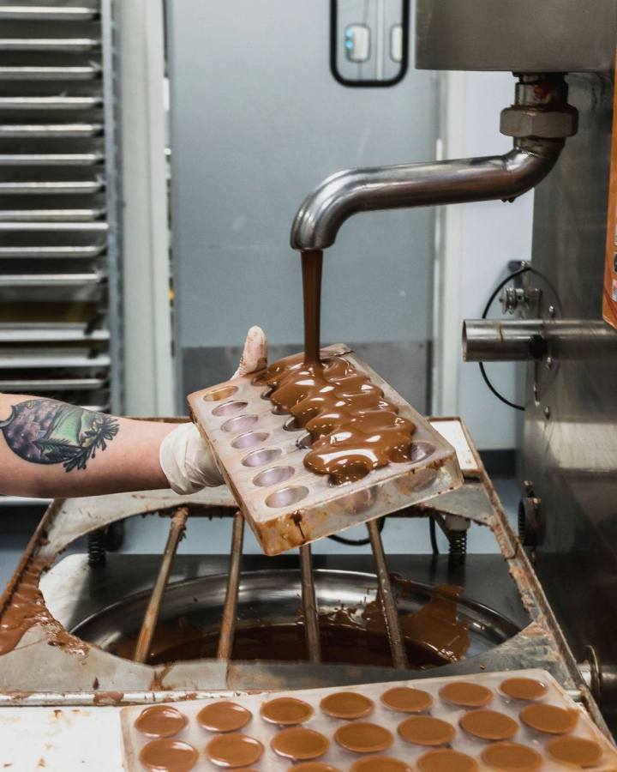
the hex nut camera distance ... 111.2cm
distance camera to the clear plastic glove ... 124.4cm
measured depth of the chocolate disc @ (363,737) ... 98.8cm
larger camera distance the point at (607,21) or the point at (433,595) ... The point at (433,595)
3D dist the chocolate mold tray @ (286,476) to the hex nut @ (538,123) ... 32.7cm
estimated 3D distance, the clear plastic glove @ (188,438) to the chocolate disc @ (363,737) ... 34.7cm
